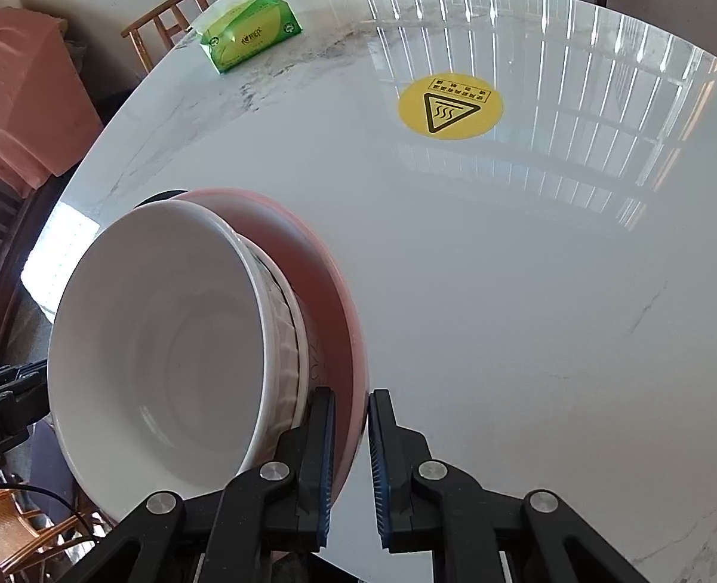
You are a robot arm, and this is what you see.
Distance from camera to the point at (310, 548): does it exceed 28 millimeters?
yes
how about the point at (614, 203), is it farther than 520 millimeters from the camera
no
What depth does the camera see the point at (255, 156) at? No need to be exact.
330 millimeters
Distance, the point at (631, 186) to the point at (131, 216)? No need to be exact.
326 millimeters
I'd like to know which is nearer the camera: the point at (631, 186) or the point at (91, 145).
the point at (631, 186)
Any idea how far the point at (310, 548) is from the point at (614, 203)? No need to be exact.
287 millimeters
What's nearer the camera in this picture, the point at (469, 305) or the point at (131, 216)?
the point at (131, 216)
